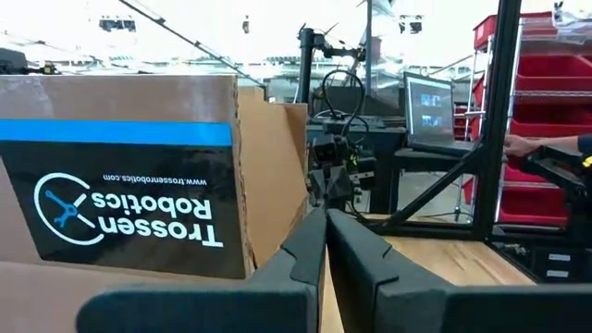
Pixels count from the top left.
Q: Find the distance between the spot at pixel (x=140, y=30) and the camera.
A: 350.6 centimeters.
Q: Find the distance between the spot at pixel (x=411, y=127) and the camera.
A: 132.6 centimeters.
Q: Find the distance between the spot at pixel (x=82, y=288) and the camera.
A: 20.6 centimeters.
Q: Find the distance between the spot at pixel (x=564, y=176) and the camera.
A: 80.0 centimeters.
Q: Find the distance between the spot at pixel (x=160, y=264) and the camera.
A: 19.2 centimeters.
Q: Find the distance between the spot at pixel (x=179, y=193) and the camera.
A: 17.2 centimeters.
